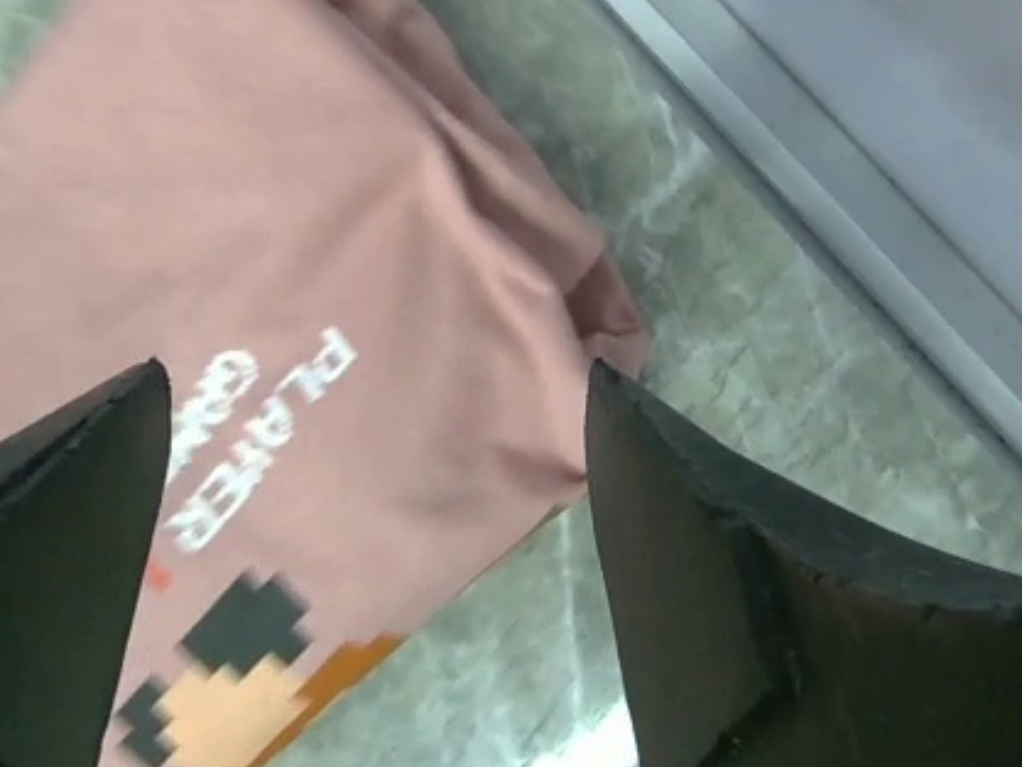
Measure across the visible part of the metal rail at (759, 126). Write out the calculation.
True span ≈ 2.7 cm
Endpoints: (734, 151), (804, 86)
Span in the image = √((804 − 734)² + (151 − 86)²) = 96 px
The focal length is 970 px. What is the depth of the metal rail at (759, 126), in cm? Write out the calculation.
Depth = focal length × true span / span in the image = 970 × 2.7 / 96 = 27.3 cm
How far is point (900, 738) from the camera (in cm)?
5.5
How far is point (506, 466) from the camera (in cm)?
26.4
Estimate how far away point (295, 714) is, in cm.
28.3
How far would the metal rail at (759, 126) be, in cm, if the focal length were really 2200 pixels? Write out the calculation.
Depth = focal length × true span / span in the image = 2200 × 2.7 / 96 = 61.9 cm
